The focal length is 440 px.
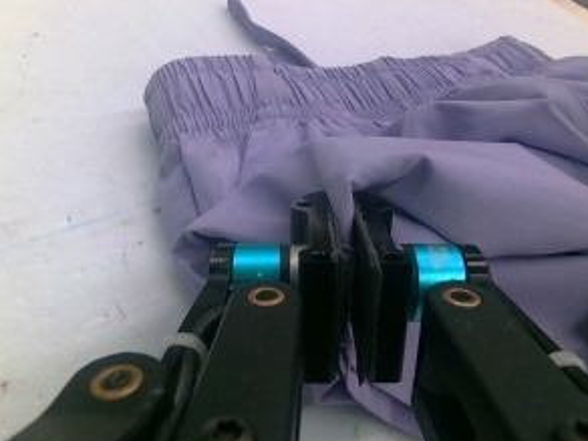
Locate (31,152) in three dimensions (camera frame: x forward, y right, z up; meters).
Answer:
(0.160, -0.096, 0.025)

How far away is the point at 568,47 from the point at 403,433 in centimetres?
35.9

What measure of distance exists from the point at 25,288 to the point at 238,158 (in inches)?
3.04

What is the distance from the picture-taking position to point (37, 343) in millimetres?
119

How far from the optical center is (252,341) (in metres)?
0.06

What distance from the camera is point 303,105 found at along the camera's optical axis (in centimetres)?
18.3

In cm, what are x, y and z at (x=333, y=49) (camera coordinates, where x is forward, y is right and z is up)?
(25.7, 2.3, 10.1)

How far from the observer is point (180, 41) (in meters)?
0.23

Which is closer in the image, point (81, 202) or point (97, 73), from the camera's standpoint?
point (81, 202)

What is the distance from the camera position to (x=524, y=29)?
1.151 ft

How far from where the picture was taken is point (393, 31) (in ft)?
0.96

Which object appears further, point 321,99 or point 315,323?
point 321,99

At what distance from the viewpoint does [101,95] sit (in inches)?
7.40

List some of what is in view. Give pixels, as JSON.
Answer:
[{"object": "purple shorts", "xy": [478, 135]}]

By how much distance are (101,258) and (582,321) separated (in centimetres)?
15.6

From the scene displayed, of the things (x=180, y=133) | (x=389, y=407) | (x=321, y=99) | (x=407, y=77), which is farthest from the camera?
(x=407, y=77)

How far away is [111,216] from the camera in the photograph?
0.492 feet

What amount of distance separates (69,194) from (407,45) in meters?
0.23
